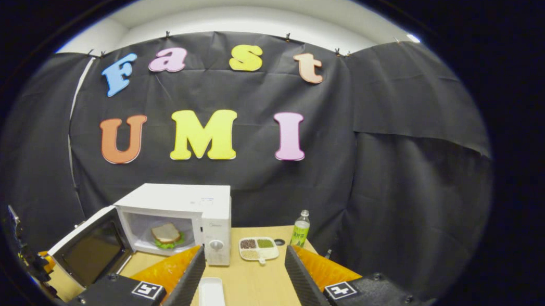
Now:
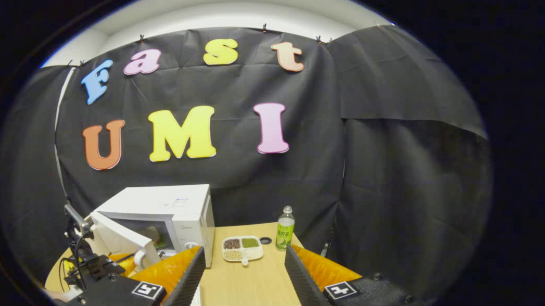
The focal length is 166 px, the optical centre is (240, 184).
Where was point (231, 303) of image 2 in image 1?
[251, 299]
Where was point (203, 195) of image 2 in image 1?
[227, 196]
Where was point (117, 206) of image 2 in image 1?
[137, 201]
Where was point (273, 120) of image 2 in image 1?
[291, 129]
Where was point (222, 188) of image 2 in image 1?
[238, 190]
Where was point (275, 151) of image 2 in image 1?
[292, 158]
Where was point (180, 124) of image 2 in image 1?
[203, 125]
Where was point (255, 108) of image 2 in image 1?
[275, 116]
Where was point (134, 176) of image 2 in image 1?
[150, 172]
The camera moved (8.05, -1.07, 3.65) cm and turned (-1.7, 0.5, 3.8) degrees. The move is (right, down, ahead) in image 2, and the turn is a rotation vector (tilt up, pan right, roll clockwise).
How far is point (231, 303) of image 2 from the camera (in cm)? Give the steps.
Match in image 1: (251, 299)
Lens distortion: too large to triangulate
Depth ~ 36.4 cm
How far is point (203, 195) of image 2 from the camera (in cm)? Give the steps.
Match in image 1: (227, 196)
Lens distortion: small
With the camera's turn undone = (227, 196) rotated by (1.7, -0.5, -3.8) degrees = (226, 192)
Shift in x = 226 - 203 = 23 px
Pixels from centre = 226 - 240 = -14 px
Depth = (focal length * move right - pixels from centre * move ahead) / shift = (166 * 8.05 - (-14) * 3.65) / 23 = (1336.3 - (-51.1)) / 23 = 1387.4 / 23 = 60.3 cm
